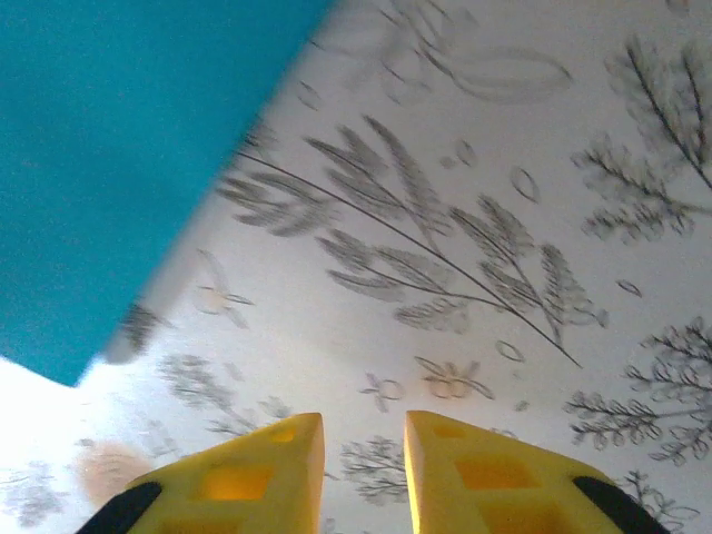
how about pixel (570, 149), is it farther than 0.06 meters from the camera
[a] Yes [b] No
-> [a] Yes
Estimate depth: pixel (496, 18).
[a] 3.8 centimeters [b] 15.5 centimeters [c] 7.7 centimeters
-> [c] 7.7 centimeters
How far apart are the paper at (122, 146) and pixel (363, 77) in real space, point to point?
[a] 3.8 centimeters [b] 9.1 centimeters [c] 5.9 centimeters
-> [c] 5.9 centimeters
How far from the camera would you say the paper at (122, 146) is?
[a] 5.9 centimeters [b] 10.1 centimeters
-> [b] 10.1 centimeters
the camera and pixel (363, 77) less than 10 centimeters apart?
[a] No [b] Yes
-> [b] Yes
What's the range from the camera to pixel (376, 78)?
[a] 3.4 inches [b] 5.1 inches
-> [a] 3.4 inches
